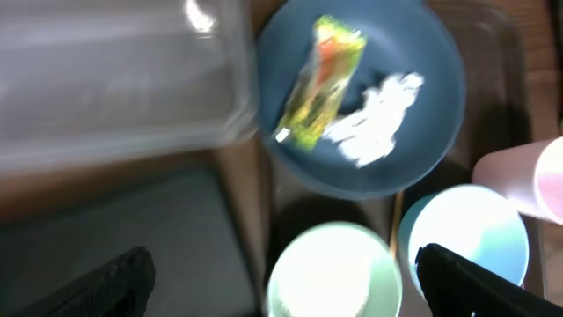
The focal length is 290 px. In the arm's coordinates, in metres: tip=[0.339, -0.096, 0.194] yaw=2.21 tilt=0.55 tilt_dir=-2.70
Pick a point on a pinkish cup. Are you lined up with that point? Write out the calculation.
Pinkish cup: at (519, 171)
Spot straight below the gripper: (258, 208)
Error right in the image ≈ 0.229 m
Error up in the image ≈ 0.038 m
Image right, in the arm's axes = (cos(yaw), sin(yaw)) = (cos(2.21), sin(2.21)) = (-0.597, 0.803)
Image up, in the arm's axes = (-sin(yaw), cos(yaw)) = (-0.803, -0.597)
Move = error right × image right + error up × image up = 0.229 × (-0.597, 0.803) + 0.038 × (-0.803, -0.597) = (-0.167, 0.161) m
Goal = tip + move = (0.339, -0.096) + (-0.167, 0.161) = (0.172, 0.065) m
Distance to move = √((-0.167)² + 0.161²) = 0.232 m
Lined up (within 0.02 m)? 0.232 ≥ 0.02, so no
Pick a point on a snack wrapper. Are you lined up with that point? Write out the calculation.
Snack wrapper: at (327, 71)
Spot straight below the gripper: (258, 208)
Error right in the image ≈ 0.066 m
Error up in the image ≈ 0.136 m
Image right, in the arm's axes = (cos(yaw), sin(yaw)) = (cos(2.21), sin(2.21)) = (-0.597, 0.803)
Image up, in the arm's axes = (-sin(yaw), cos(yaw)) = (-0.803, -0.597)
Move = error right × image right + error up × image up = 0.066 × (-0.597, 0.803) + 0.136 × (-0.803, -0.597) = (-0.149, -0.028) m
Goal = tip + move = (0.339, -0.096) + (-0.149, -0.028) = (0.190, -0.124) m
Distance to move = √((-0.149)² + (-0.028)²) = 0.152 m
Lined up (within 0.02 m)? 0.152 ≥ 0.02, so no
